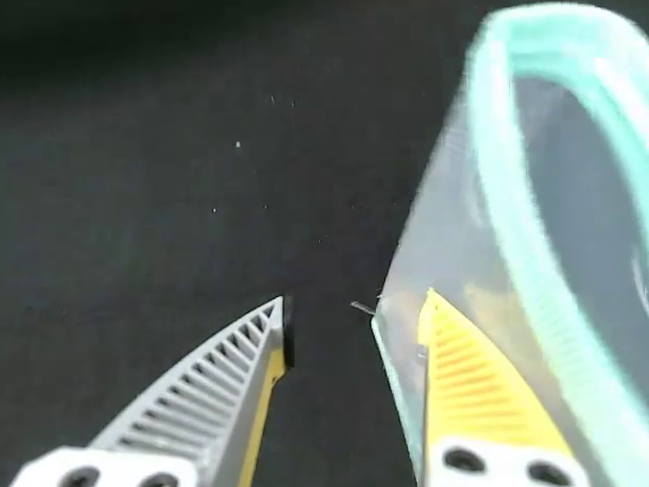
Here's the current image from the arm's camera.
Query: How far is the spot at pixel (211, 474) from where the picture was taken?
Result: 7.6 centimetres
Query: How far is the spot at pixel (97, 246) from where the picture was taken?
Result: 36.3 centimetres
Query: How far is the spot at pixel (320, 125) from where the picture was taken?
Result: 38.7 centimetres
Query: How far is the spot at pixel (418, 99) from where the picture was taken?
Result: 38.7 centimetres
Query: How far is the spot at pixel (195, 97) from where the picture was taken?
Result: 41.9 centimetres
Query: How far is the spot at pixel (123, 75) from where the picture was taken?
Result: 44.1 centimetres
